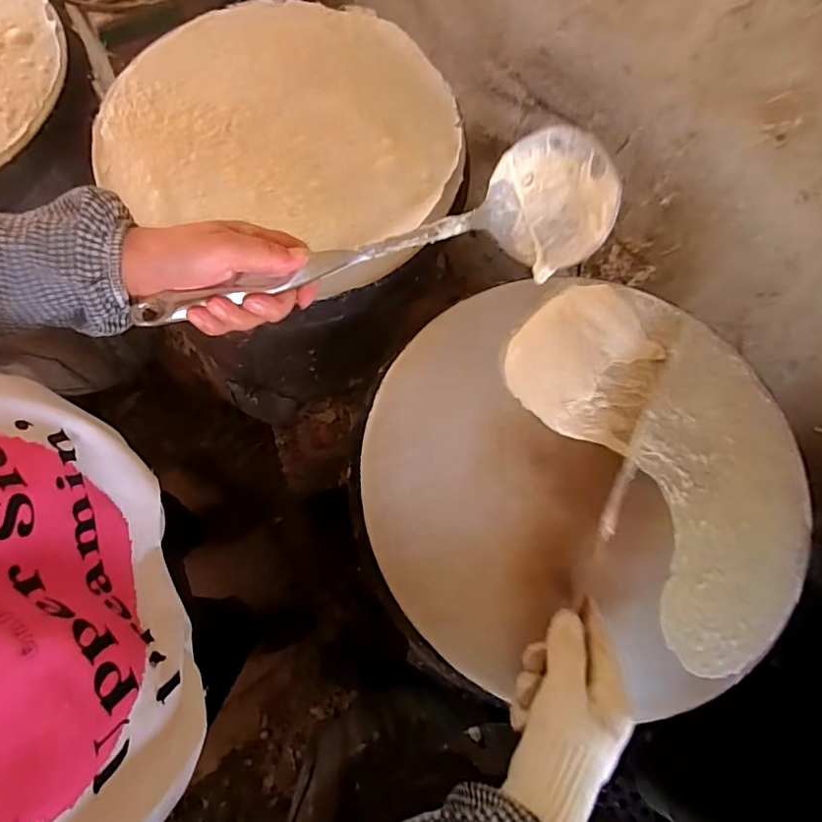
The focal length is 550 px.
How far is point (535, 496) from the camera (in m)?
0.47
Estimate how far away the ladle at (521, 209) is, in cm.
38.1
